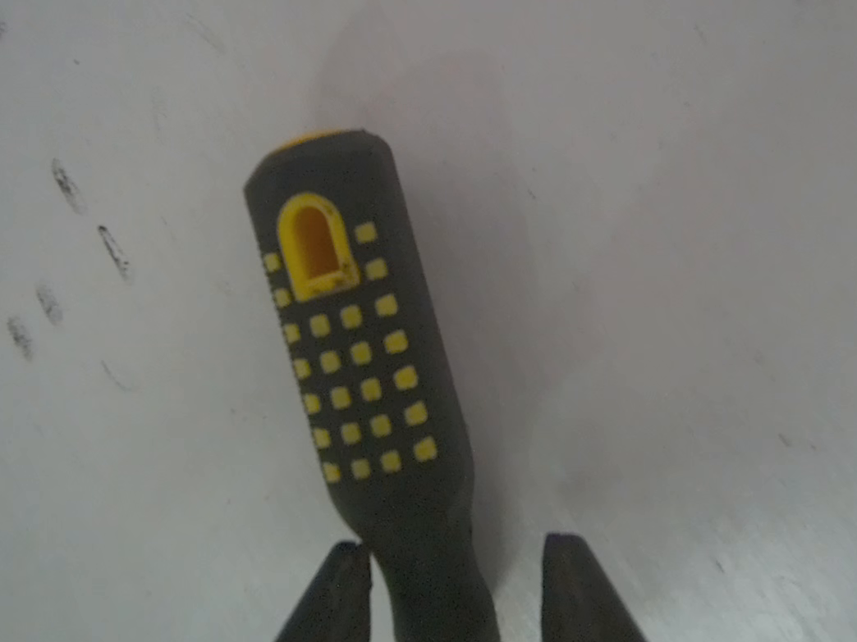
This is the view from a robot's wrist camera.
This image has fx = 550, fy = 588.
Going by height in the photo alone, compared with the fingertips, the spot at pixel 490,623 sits lower.
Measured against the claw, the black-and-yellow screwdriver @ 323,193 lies left.
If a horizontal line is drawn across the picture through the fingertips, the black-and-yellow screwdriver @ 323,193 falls above it.
